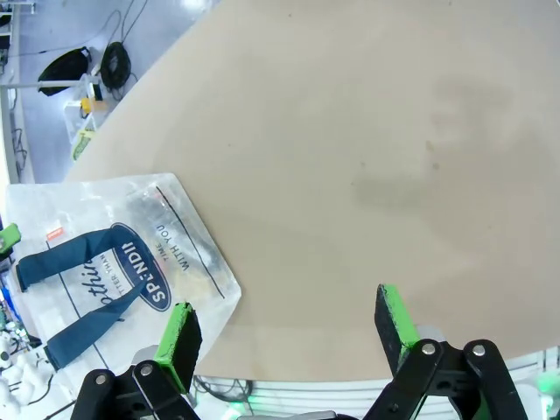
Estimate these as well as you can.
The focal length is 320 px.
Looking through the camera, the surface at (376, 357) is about 0.332 metres away.
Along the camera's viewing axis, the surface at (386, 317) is 0.106 metres out.
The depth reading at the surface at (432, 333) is 0.093 metres.
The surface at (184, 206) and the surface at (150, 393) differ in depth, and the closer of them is the surface at (150, 393).
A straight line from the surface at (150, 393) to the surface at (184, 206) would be 0.324 metres long.
